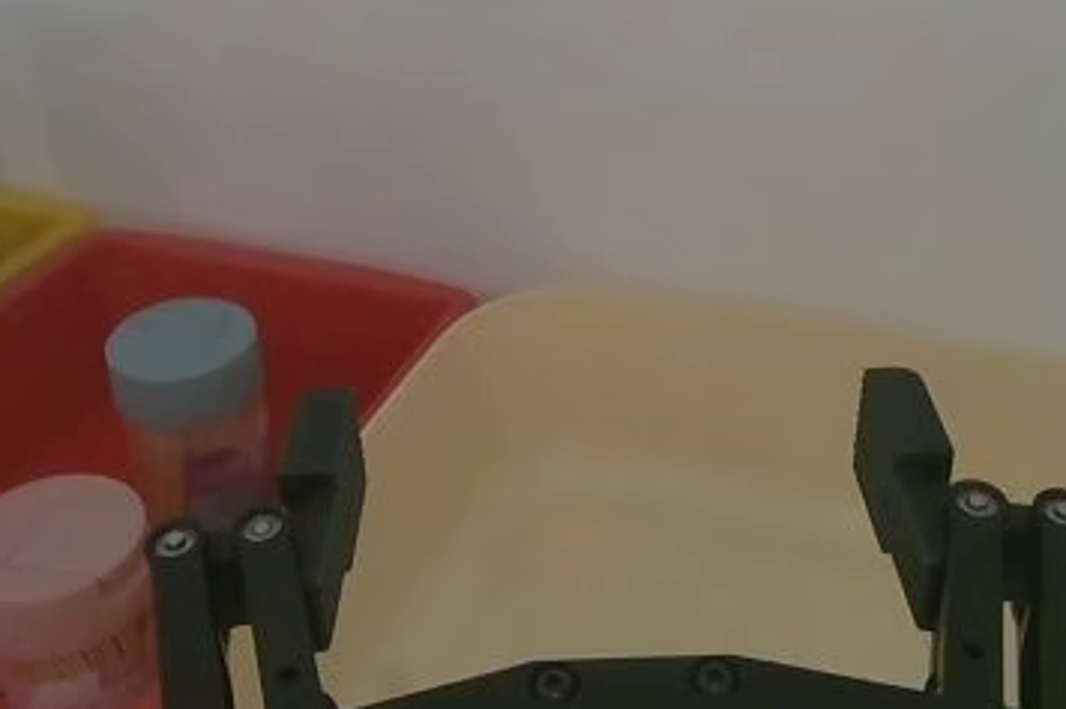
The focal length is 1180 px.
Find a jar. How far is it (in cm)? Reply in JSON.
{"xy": [187, 366], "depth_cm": 37.5}
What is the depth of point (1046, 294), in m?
0.40
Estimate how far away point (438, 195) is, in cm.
45.6
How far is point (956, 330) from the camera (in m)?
0.41
